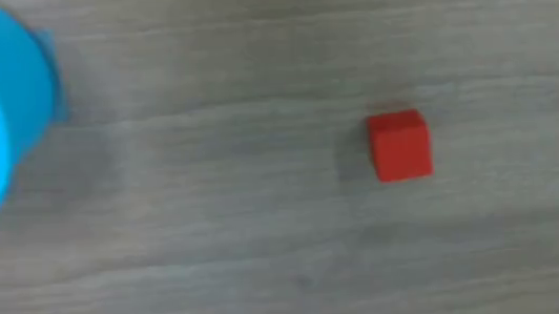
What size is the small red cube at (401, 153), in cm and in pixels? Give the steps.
Real span ~ 3.3 cm
Opposite edges: (395, 112), (406, 178)
Span in pixels = sqrt((406 - 395)**2 + (178 - 112)**2) = 67 px
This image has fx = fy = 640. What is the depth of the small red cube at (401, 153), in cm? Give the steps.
Distance = focal length * real span / span in pixels = 640 * 3.3 / 67 = 31.5 cm
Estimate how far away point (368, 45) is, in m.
0.30
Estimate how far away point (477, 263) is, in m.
0.35
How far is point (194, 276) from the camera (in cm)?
33.5
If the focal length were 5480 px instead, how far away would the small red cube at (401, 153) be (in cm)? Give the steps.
Distance = focal length * real span / span in pixels = 5480 * 3.3 / 67 = 269.9 cm
